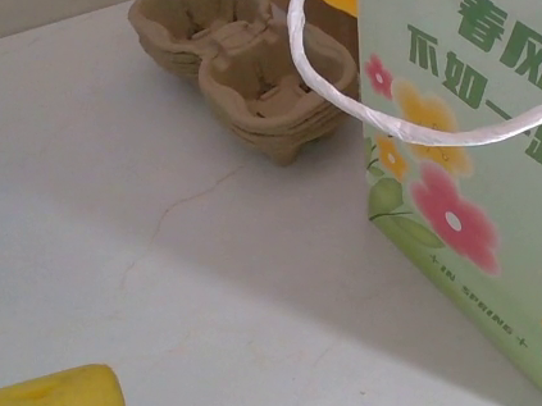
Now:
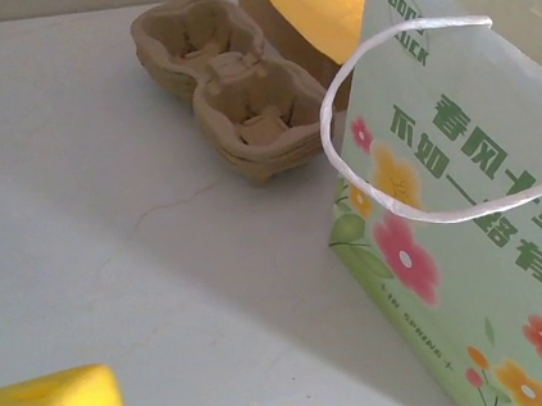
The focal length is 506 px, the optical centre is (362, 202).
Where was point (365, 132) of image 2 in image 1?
[383, 72]
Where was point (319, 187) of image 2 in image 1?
[350, 156]
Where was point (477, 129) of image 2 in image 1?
[518, 26]
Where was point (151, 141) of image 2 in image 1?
[167, 133]
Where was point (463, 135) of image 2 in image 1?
[500, 39]
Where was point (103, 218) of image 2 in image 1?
[123, 220]
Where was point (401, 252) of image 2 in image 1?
[448, 214]
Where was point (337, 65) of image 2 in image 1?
[355, 19]
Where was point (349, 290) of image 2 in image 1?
[397, 266]
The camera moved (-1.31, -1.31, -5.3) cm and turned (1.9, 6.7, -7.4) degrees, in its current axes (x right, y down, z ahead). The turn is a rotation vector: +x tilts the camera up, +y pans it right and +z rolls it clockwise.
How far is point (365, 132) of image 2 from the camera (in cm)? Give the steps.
Same point in image 1: (383, 72)
Lens distortion: small
Without the rotation = (383, 72) rotated by (-1.9, -6.7, 7.4) degrees = (339, 90)
Disparity in y = 90 - 132 = -42 px
Pixels from centre = 90 - 202 = -112 px
Depth = (focal length * move down - pixels from centre * move ahead) / disparity = (506 * (-1.31) - (-112) * (-5.3)) / (-42) = (-662.86 - 593.6) / (-42) = -1256.46 / (-42) = 29.9 cm
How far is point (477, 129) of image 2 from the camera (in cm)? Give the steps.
Same point in image 1: (518, 26)
Lens distortion: small
Without the rotation = (518, 26) rotated by (-1.9, -6.7, 7.4) degrees = (473, 66)
Disparity in y = 66 - 129 = -63 px
Pixels from centre = 66 - 202 = -136 px
Depth = (focal length * move down - pixels from centre * move ahead) / disparity = (506 * (-1.31) - (-136) * (-5.3)) / (-63) = (-662.86 - 720.8) / (-63) = -1383.66 / (-63) = 22.0 cm
